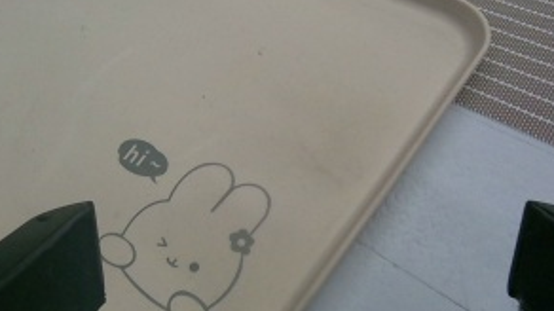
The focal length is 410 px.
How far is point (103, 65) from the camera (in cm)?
25.2
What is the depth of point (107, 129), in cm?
22.7
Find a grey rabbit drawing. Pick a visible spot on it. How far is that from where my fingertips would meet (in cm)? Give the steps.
Where the fingertips would meet: pixel (299, 215), depth ≈ 11.2 cm
Grey rabbit drawing: pixel (181, 243), depth ≈ 19.0 cm
Forward = object depth - fingertip depth = 19.0 - 11.2 = 7.8 cm
Right of the fingertips ≈ -4.8 cm
Down from the fingertips ≈ 1.8 cm
Straight-line distance = sqrt(forward^2 + right^2 + down^2) = sqrt(7.8^2 + (-4.8)^2 + 1.8^2) = 9.3 cm
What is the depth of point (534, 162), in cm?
19.6
